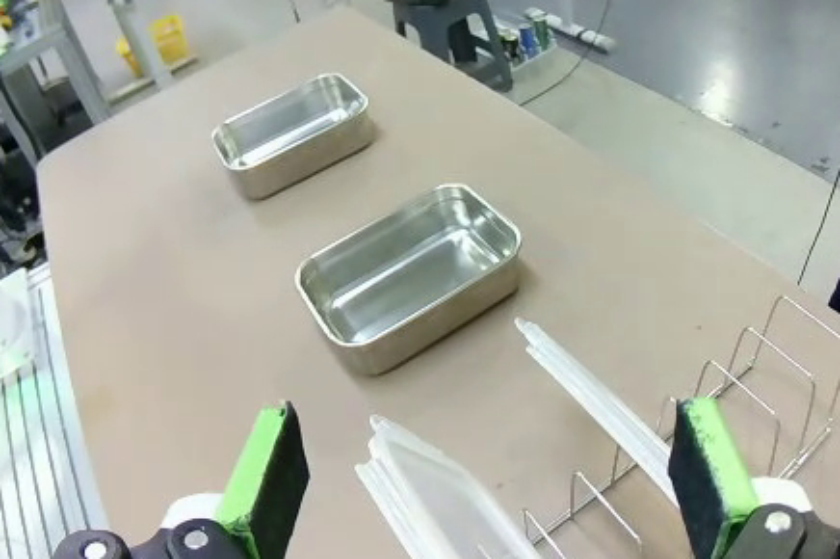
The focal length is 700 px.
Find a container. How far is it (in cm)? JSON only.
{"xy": [407, 280], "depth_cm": 65.6}
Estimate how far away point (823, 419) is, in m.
0.45
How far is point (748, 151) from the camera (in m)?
2.01
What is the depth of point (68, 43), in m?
2.12
